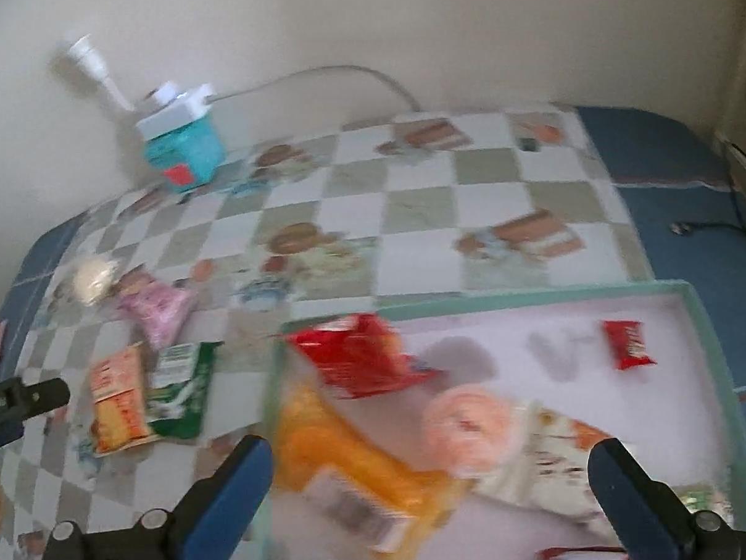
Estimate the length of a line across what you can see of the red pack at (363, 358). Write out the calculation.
Real size ≈ 4.6 cm
Edge pixels: (349, 316), (376, 394)
Size in the image = √((376 − 349)² + (394 − 316)²) = 83 px
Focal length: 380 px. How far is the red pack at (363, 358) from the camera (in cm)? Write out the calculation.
Depth = focal length × real size / size in the image = 380 × 4.6 / 83 = 21.1 cm
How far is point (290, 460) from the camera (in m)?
0.177
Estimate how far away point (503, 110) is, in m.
0.399
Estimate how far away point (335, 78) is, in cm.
38.2
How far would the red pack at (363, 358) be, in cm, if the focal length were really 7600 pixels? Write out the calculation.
Depth = focal length × real size / size in the image = 7600 × 4.6 / 83 = 421.2 cm
